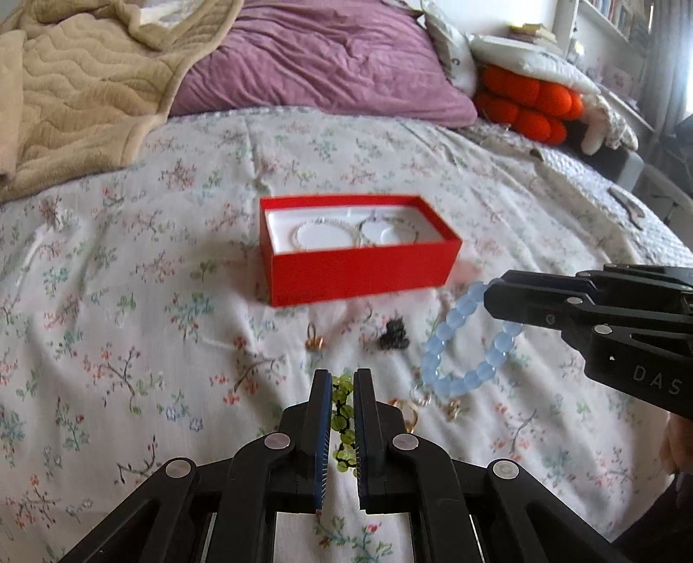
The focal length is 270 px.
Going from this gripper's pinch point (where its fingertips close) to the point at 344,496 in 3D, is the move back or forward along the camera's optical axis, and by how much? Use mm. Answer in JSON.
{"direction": "forward", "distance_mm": 34}

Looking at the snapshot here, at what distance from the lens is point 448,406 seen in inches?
8.82

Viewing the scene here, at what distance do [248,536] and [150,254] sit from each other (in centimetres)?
31.6

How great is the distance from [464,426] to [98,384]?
28.1cm

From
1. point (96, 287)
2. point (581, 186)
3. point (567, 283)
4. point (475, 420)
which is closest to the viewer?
point (567, 283)

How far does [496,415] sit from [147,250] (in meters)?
0.367

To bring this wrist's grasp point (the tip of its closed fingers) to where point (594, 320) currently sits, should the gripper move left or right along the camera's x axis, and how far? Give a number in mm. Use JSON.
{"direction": "right", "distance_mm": 97}

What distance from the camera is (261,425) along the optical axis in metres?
0.191

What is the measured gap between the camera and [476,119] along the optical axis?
32.29 inches

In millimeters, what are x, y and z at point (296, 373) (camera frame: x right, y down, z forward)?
(-37, 60, 225)

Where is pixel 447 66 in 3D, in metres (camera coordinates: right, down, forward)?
(0.301, -0.676, 0.746)

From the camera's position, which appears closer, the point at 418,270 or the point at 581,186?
the point at 418,270

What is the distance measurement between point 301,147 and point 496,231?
321mm

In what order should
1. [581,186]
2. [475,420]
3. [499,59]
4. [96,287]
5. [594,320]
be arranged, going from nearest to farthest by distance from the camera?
[594,320] < [475,420] < [96,287] < [581,186] < [499,59]

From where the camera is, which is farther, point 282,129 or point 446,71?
point 446,71

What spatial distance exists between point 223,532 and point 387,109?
0.825 meters

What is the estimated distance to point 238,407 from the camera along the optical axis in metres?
0.197

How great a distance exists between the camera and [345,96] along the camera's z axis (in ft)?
2.132

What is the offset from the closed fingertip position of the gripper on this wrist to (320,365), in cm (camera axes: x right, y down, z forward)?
(-2.0, 2.1, 10.6)

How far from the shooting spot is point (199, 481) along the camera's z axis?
0.064 meters

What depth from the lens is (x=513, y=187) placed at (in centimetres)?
53.2

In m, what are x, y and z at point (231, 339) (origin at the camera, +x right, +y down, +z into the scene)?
(-0.089, 0.037, 0.232)

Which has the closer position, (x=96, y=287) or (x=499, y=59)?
(x=96, y=287)

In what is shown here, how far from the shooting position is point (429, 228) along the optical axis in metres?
0.330

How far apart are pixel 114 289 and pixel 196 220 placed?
12.7cm

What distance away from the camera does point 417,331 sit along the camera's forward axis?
274mm

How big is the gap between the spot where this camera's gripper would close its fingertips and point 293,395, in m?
0.096
